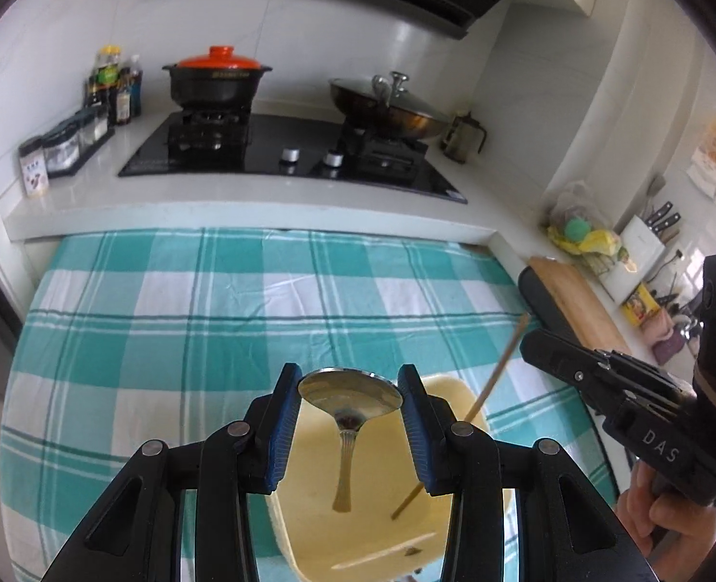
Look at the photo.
- As seen in the photo, which lies farther from the camera: the point at (292, 297) or the point at (318, 385)?
= point at (292, 297)
- Depth reading at the point at (415, 395) in metres? Leave out the unit.
= 0.094
- Which object has the greater depth, the point at (349, 160) or the point at (158, 170)?
= point at (349, 160)
